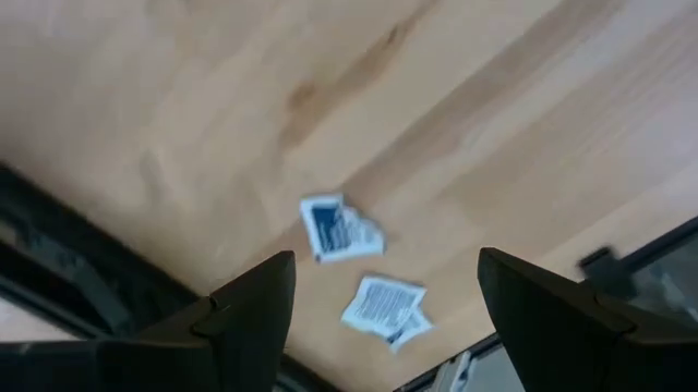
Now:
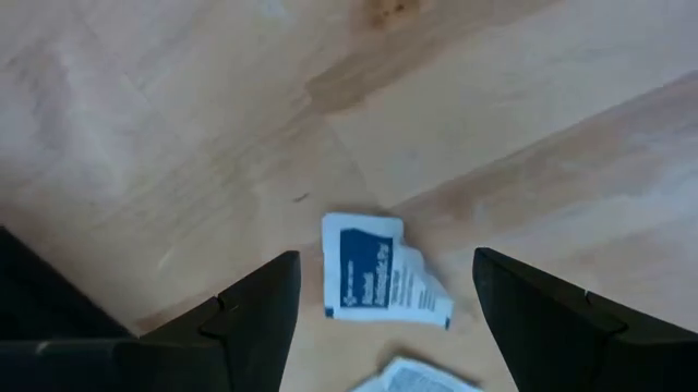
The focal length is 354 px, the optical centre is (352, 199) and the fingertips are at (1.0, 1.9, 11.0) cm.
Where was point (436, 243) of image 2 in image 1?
[364, 202]
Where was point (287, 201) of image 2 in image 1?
[278, 199]
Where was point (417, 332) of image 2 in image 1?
[370, 260]
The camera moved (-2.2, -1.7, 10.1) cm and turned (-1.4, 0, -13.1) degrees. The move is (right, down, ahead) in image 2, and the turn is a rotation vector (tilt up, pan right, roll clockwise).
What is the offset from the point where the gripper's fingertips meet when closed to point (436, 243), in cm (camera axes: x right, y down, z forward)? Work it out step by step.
Match in image 1: (364, 202)
Lens distortion: small
Corrected for the turn = (364, 202) rotated by (1.4, 0, 13.1) degrees = (364, 196)
Disparity in x = 364 − 436 = -72 px
Pixels from centre = 364 − 352 = 12 px
Depth = (focal length × move right − pixels from centre × move ahead) ÷ disparity = (354 × (-2.2) − 12 × 10.1) ÷ (-72) = (-778.8 − 121.2) ÷ (-72) = -900 ÷ (-72) = 12.5 cm
Right of the camera = (x − centre x) × depth ÷ focal length = (436 − 352) × 12.5 ÷ 354 = 3.0 cm
Down from the camera = (y − centre y) × depth ÷ focal length = (243 − 199) × 12.5 ÷ 354 = 1.6 cm
From the fingertips = (right, down, depth) − fingertips = (3.0, 1.6, 12.5) − (1.0, 1.9, 11.0) = (2.0, -0.3, 1.5) cm
If I closed now, would that point be between the fingertips? no
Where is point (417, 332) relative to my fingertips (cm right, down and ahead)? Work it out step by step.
Match in image 1: (370, 260)
Lens distortion: small
Corrected for the turn = (370, 260) rotated by (1.4, 0, 13.1) degrees = (357, 254)
Disparity in y = 254 − 332 = -78 px
Pixels from centre = 254 − 199 = 55 px
Depth = (focal length × move down − pixels from centre × move ahead) ÷ disparity = (354 × (-1.7) − 55 × 10.1) ÷ (-78) = (-601.8 − 555.5) ÷ (-78) = -1157.3 ÷ (-78) = 14.8 cm
Right of the camera = (x − centre x) × depth ÷ focal length = (417 − 352) × 14.8 ÷ 354 = 2.7 cm
Down from the camera = (y − centre y) × depth ÷ focal length = (332 − 199) × 14.8 ÷ 354 = 5.6 cm
From the fingertips = (right, down, depth) − fingertips = (2.7, 5.6, 14.8) − (1.0, 1.9, 11.0) = (1.7, 3.7, 3.8) cm
If I closed now, would that point be between the fingertips? no
